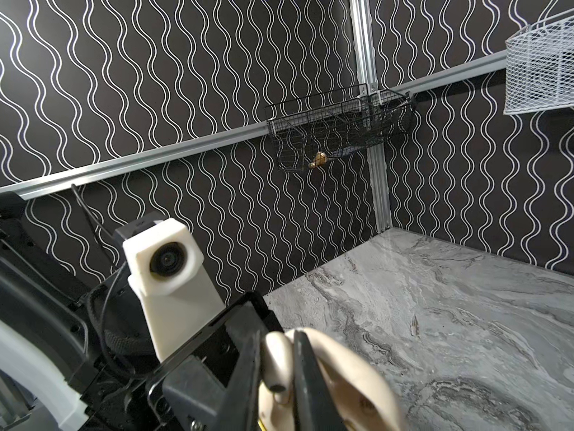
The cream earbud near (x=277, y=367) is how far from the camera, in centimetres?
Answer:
around 9 centimetres
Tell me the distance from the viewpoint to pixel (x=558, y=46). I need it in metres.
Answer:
around 0.34 metres
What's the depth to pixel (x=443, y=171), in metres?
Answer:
around 0.66 metres
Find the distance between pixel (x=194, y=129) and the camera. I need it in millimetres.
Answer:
around 541 millimetres
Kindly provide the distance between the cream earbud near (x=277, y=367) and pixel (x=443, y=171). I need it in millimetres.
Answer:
around 731 millimetres
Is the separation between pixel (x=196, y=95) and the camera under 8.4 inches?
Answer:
no
